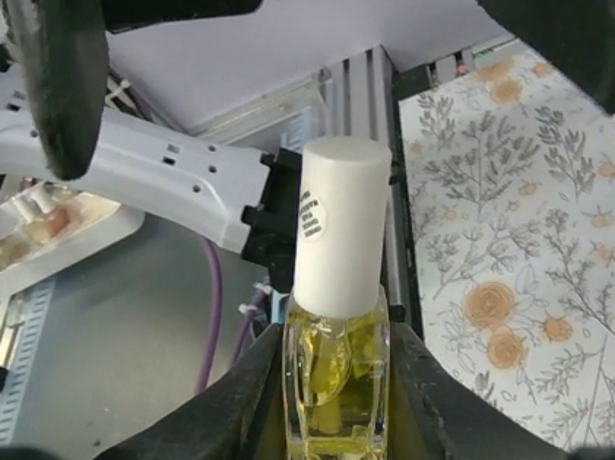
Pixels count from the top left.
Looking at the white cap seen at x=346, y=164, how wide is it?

1.5 centimetres.

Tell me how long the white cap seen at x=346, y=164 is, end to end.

3.2 centimetres.

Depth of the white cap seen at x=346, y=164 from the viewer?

10.4 centimetres.

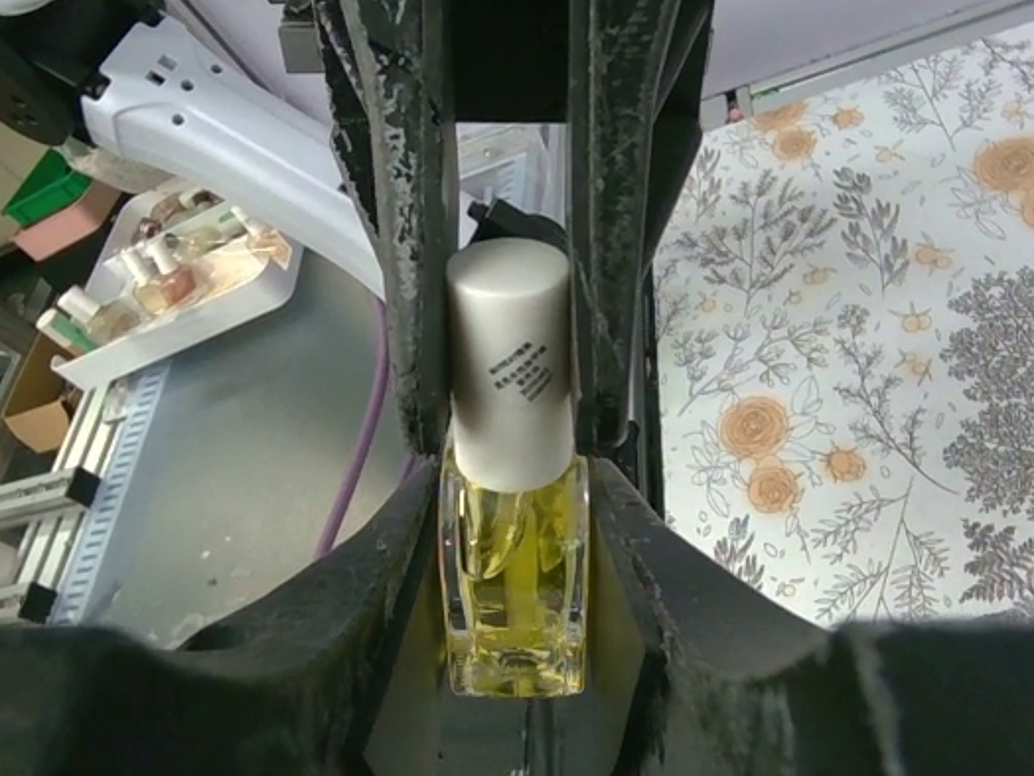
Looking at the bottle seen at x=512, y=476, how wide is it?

1.9 centimetres.

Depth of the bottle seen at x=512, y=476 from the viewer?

11.0 centimetres.

